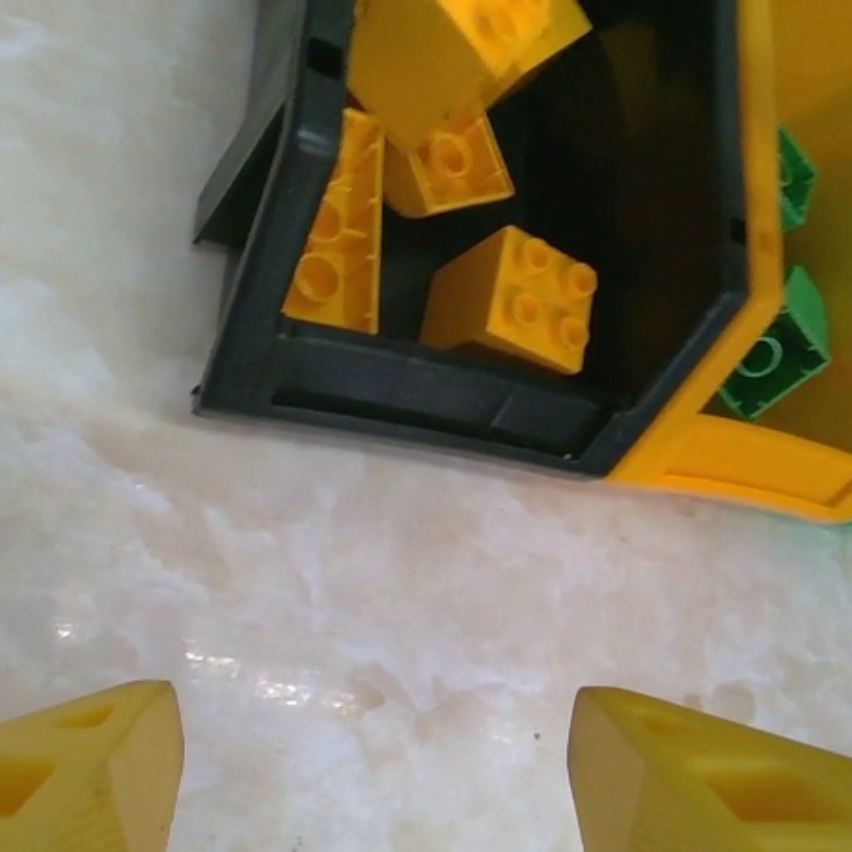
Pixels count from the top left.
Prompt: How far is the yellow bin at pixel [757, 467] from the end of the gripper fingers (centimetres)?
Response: Roughly 18.8 centimetres.

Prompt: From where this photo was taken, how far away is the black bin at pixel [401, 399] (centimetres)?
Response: Roughly 17.8 centimetres.

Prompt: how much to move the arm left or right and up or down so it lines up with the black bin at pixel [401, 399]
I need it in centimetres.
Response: 0.6 centimetres to the right, 0.6 centimetres up.

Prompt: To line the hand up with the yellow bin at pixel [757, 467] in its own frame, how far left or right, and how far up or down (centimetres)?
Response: 12.2 centimetres to the right, 3.4 centimetres down.

